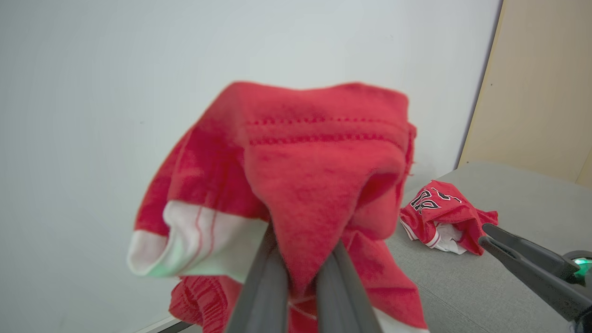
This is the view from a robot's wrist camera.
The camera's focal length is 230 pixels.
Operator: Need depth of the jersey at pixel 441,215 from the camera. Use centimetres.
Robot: 48.1 centimetres
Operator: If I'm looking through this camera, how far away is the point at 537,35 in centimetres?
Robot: 107.4 centimetres
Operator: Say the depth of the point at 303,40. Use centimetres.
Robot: 58.8 centimetres
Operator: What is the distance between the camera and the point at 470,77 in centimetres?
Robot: 129.8 centimetres
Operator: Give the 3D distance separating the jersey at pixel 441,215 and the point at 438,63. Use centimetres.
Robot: 87.1 centimetres
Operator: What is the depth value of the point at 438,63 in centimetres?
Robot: 103.4 centimetres
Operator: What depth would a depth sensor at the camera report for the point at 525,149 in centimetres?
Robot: 120.7 centimetres
